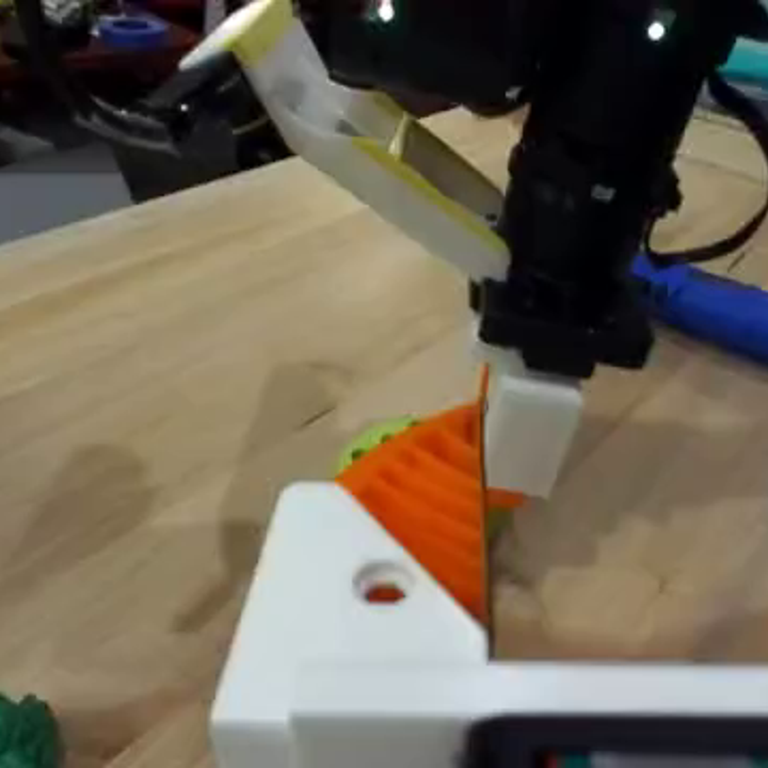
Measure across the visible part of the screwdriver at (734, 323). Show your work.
Real size ≈ 4.6 cm
Opposite edges: (726, 348), (748, 286)
Apparent size = √((748 − 726)² + (348 − 286)²) = 66 px
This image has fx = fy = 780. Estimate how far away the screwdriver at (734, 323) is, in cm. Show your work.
Distance = focal length × real size ÷ apparent size = 780 × 4.6 ÷ 66 = 54.4 cm
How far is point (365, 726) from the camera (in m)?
0.09
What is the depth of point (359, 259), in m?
0.61
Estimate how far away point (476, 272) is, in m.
0.28
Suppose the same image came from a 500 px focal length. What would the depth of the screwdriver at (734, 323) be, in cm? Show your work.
Distance = focal length × real size ÷ apparent size = 500 × 4.6 ÷ 66 = 34.8 cm
